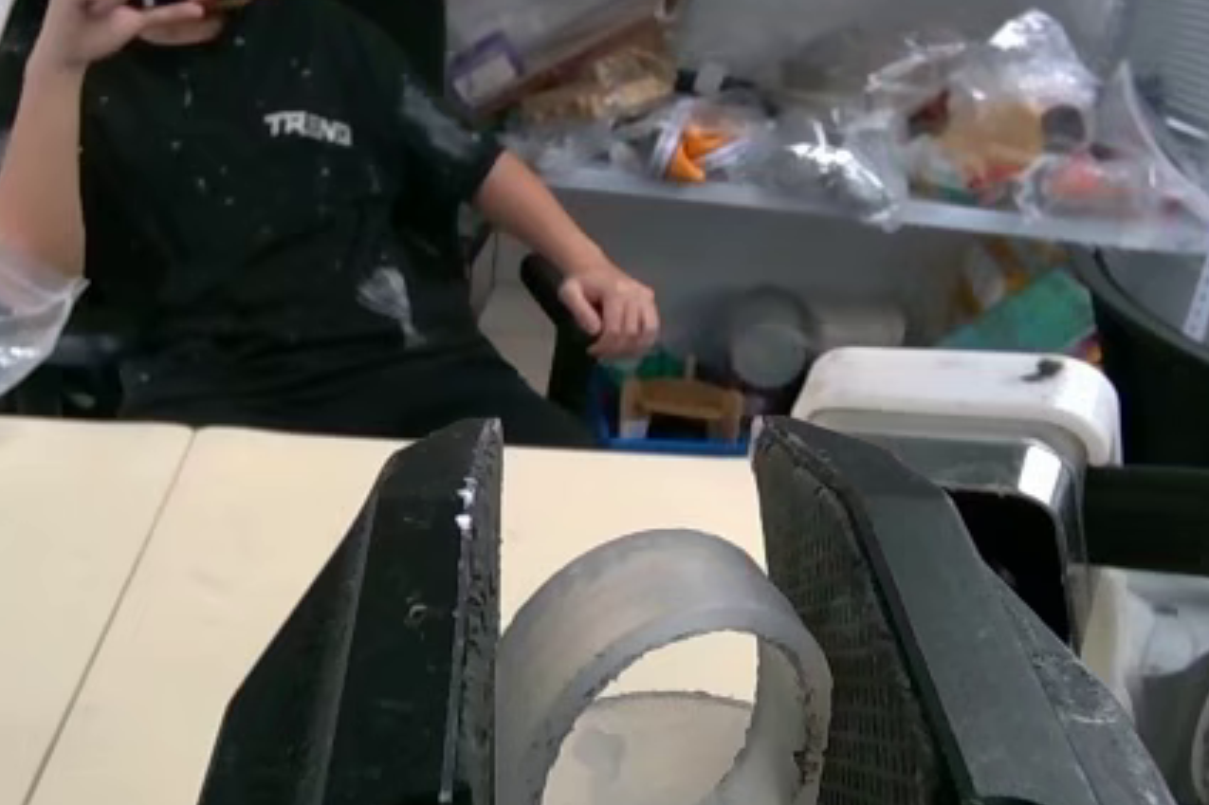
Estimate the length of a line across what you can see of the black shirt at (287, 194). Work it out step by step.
Real size ~ 33.2 cm
Endpoints: (233, 18), (342, 375)
Size in the image = sqrt((342 - 233)**2 + (375 - 18)**2) = 373 px
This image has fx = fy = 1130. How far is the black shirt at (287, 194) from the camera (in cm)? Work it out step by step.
Depth = focal length * real size / size in the image = 1130 * 33.2 / 373 = 100.6 cm
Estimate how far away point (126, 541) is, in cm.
50.5
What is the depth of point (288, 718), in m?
0.065
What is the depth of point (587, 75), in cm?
151.1
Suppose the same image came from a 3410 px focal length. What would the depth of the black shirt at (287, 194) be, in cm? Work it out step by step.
Depth = focal length * real size / size in the image = 3410 * 33.2 / 373 = 303.5 cm
